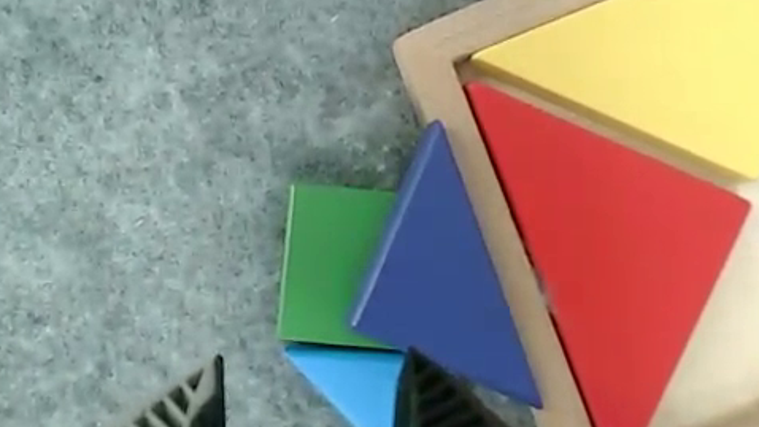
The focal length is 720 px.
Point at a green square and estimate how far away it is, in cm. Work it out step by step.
Location: (335, 221)
Edges: (333, 343), (345, 188)
Size in the image = sqrt((345 - 333)**2 + (343 - 188)**2) = 155 px
Physical size ~ 3.4 cm
Distance = focal length * physical size / size in the image = 720 * 3.4 / 155 = 15.8 cm
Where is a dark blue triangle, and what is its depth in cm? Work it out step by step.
Location: (431, 296)
Edges: (352, 312), (491, 263)
Size in the image = sqrt((491 - 352)**2 + (312 - 263)**2) = 147 px
Physical size ~ 3.1 cm
Distance = focal length * physical size / size in the image = 720 * 3.1 / 147 = 15.2 cm
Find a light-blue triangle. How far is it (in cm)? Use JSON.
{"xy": [358, 380], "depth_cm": 15.9}
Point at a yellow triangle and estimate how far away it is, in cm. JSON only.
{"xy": [693, 59], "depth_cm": 15.0}
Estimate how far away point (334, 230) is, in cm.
15.8
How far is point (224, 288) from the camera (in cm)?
17.2
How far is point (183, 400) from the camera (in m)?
0.117
